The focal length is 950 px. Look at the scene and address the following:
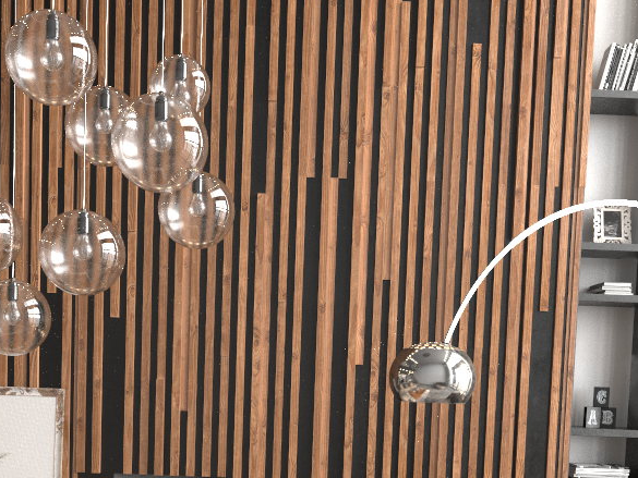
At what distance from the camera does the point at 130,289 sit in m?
5.13

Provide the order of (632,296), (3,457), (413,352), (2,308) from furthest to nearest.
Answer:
1. (632,296)
2. (3,457)
3. (413,352)
4. (2,308)

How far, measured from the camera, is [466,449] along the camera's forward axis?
16.5 ft

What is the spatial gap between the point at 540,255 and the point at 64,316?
8.37ft

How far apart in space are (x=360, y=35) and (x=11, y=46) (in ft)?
10.1

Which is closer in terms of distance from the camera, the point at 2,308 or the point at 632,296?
the point at 2,308

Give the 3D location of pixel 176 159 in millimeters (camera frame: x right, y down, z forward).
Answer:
(-341, -183, 2373)

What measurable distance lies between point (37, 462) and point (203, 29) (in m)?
2.42

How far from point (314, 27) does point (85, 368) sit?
7.08 ft

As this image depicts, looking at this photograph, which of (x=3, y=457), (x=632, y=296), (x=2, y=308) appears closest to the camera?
(x=2, y=308)

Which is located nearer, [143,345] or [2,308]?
[2,308]

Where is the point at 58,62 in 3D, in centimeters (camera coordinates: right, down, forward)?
(-62, -41, 241)

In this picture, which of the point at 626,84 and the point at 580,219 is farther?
the point at 626,84

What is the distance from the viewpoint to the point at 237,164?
525cm

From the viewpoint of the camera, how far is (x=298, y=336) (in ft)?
16.7

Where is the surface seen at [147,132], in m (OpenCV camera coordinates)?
(-0.40, -0.24, 2.35)

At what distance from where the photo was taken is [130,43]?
533cm

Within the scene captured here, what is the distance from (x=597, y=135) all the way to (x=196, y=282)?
248 cm

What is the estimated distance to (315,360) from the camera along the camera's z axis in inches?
201

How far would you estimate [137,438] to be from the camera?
5041 mm

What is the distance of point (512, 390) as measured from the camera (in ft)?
16.6

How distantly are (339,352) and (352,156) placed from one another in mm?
1033

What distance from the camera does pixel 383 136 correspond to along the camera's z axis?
526cm
